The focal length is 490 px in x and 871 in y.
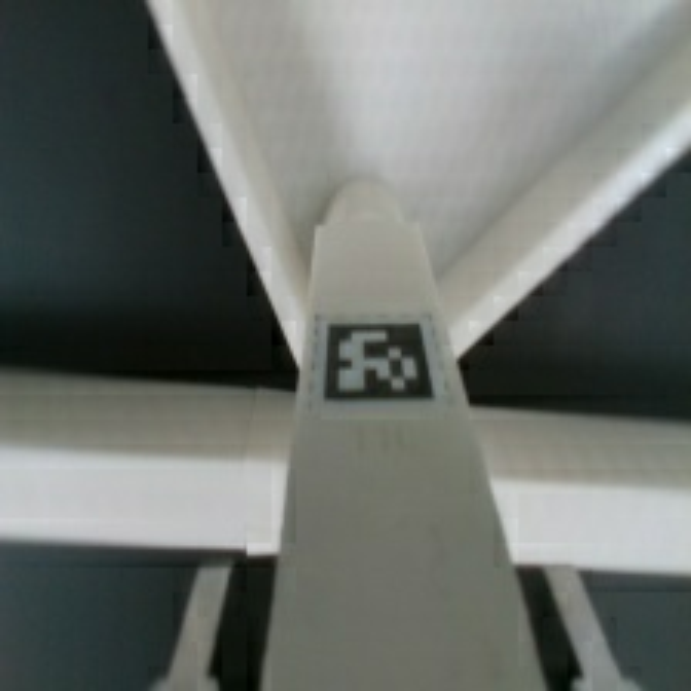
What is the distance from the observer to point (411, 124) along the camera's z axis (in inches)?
6.67

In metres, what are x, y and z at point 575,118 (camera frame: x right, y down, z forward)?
(0.078, -0.043, 0.171)

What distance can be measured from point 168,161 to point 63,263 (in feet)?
0.15

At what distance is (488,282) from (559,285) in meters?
0.04

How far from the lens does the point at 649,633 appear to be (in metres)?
0.23

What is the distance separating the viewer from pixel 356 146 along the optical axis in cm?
17.1

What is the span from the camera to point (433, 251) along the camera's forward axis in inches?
7.12

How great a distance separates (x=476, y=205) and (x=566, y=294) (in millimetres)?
43

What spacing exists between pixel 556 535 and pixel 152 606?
16.9 cm

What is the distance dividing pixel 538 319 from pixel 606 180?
0.132ft

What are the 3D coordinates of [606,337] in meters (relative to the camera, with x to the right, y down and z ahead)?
(0.101, -0.001, 0.193)

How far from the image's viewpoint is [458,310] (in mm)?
174

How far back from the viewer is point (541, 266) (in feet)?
0.54

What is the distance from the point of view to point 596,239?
183 millimetres

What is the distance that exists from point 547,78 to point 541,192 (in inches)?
0.86

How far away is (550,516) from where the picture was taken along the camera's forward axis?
176mm

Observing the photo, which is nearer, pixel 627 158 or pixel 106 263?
pixel 627 158

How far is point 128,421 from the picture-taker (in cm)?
17.8

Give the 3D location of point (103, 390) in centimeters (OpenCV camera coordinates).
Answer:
(-9.4, 1.1, 18.6)

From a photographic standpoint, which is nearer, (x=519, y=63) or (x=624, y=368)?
(x=519, y=63)

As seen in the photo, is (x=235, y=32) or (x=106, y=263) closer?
(x=235, y=32)
